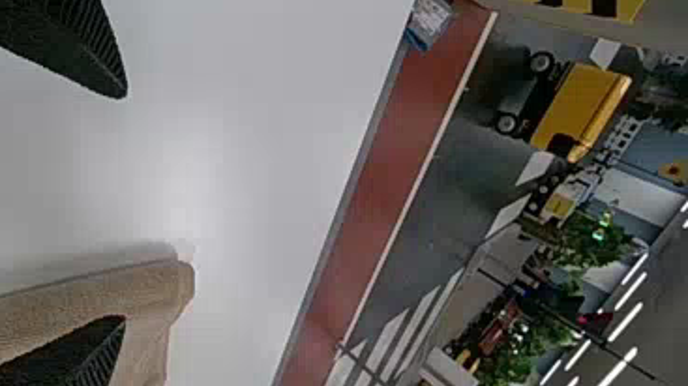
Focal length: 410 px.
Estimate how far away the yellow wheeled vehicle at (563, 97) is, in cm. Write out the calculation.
Actual span ~ 70.0 cm
Endpoints: (543, 148), (577, 63)
Span in pixels = sqrt((577 - 543)**2 + (148 - 63)**2) = 92 px
Distance from the camera = focal length * actual span / span in pixels = 410 * 70.0 / 92 = 312.0 cm
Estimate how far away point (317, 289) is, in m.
2.720
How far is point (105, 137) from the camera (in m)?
0.262
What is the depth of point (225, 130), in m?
0.331
